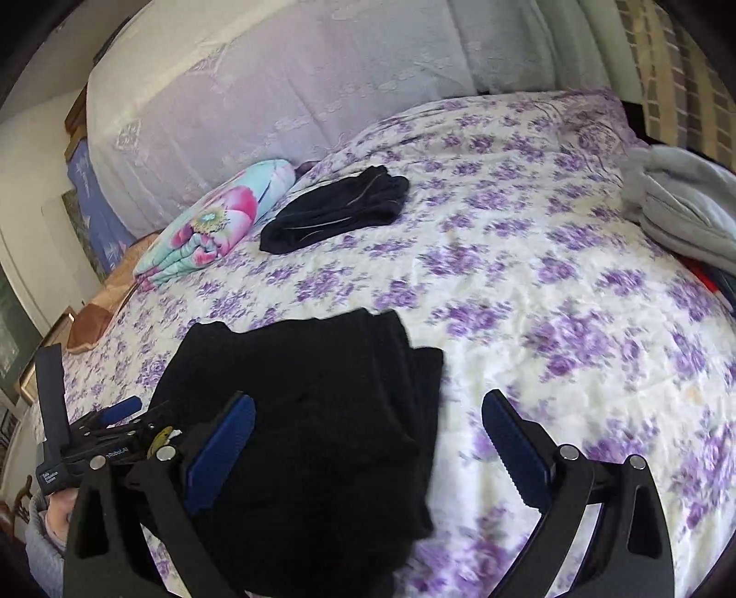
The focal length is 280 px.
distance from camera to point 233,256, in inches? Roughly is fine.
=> 20 inches
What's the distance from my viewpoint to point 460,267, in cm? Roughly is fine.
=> 28 centimeters
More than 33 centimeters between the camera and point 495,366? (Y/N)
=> N
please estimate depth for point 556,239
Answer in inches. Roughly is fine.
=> 10 inches
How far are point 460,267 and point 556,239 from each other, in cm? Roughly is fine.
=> 13 centimeters
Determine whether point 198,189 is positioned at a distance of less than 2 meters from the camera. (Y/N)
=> Y
